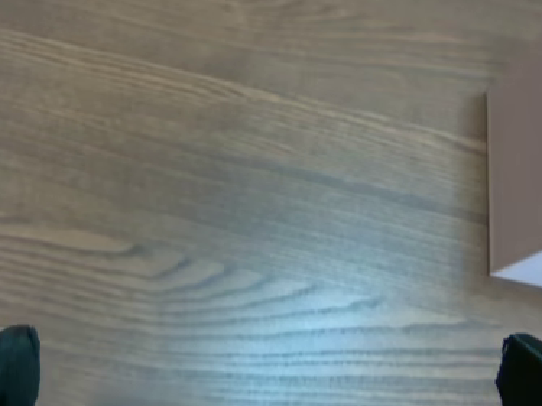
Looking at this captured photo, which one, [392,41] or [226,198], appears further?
[392,41]

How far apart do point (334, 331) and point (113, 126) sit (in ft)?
0.760

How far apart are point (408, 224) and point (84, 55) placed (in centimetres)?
30.5

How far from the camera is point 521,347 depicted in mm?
90

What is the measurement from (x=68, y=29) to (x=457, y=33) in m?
0.372

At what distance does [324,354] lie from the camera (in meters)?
0.326

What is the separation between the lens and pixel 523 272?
1.128 ft

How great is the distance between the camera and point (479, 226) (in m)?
0.382

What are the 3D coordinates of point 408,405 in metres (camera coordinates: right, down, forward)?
(0.093, 0.136, 0.320)

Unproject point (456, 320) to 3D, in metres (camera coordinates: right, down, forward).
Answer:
(0.136, 0.086, 0.348)

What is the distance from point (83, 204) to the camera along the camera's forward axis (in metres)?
0.345

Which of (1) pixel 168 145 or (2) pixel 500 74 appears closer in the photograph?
(1) pixel 168 145

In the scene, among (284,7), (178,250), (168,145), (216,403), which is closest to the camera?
(216,403)

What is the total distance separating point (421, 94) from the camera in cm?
42.8

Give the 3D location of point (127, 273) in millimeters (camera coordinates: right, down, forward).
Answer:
(-100, 49, 330)

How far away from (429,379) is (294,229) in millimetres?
142

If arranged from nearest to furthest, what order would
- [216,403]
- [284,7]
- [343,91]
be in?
[216,403]
[343,91]
[284,7]

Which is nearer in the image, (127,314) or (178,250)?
(127,314)

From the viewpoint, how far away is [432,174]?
15.56 inches

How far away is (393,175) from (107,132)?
235mm

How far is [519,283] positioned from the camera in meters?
0.365

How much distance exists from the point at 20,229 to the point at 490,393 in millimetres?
349

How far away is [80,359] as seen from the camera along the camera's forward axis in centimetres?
30.5
